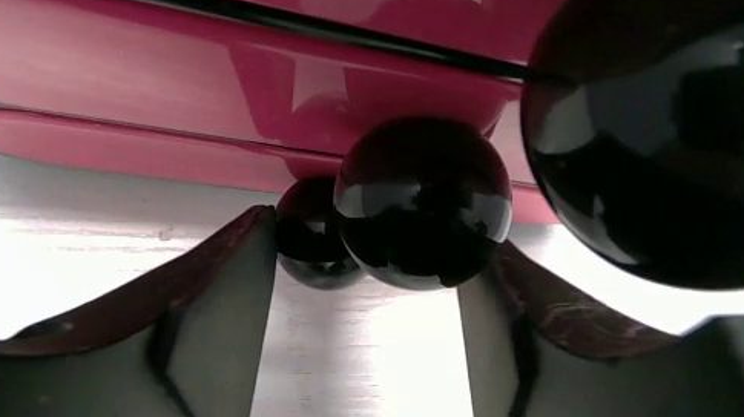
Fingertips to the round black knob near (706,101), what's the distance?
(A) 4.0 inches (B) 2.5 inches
A

